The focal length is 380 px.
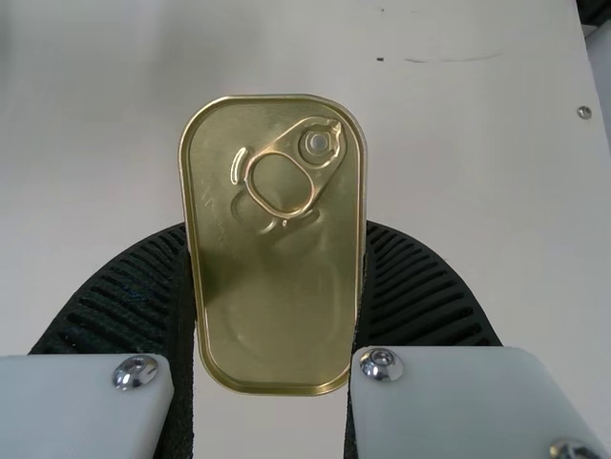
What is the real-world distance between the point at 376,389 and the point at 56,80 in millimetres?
383

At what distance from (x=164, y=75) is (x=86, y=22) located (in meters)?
0.092

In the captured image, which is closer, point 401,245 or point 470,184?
point 401,245

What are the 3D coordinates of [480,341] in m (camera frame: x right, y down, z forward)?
(0.035, 0.023, 0.075)

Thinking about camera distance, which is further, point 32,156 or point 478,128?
point 478,128

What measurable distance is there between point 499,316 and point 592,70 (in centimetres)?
29.8

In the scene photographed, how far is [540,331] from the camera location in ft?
1.013

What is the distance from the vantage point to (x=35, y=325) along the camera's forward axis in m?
0.268

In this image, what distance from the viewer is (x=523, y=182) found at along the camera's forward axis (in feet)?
1.140

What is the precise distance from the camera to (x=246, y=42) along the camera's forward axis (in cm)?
35.5

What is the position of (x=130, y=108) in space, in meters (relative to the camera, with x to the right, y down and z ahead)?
(-0.153, -0.105, 0.324)

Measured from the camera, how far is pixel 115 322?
0.079 metres

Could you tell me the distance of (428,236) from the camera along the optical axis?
1.055ft

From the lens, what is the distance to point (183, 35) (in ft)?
1.150

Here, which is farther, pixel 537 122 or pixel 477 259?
pixel 537 122

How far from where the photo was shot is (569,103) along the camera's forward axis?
1.243 ft

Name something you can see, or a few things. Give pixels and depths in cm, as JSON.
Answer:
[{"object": "can", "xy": [276, 269], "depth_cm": 10.7}]

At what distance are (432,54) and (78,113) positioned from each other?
1.102ft
